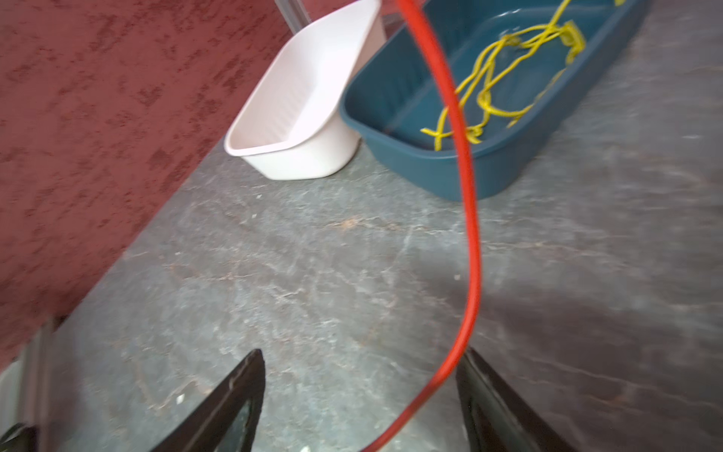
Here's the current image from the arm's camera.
What is the distance between the camera and the tray located at (430, 171)?
A: 10 cm
B: 17 cm
Answer:
B
Q: in the gripper frame, how should the end effector translate to align with the tray located at (430, 171)?
A: right 5 cm, up 4 cm
B: left 5 cm, down 4 cm
C: right 5 cm, down 4 cm
D: left 5 cm, up 4 cm
Answer:
A
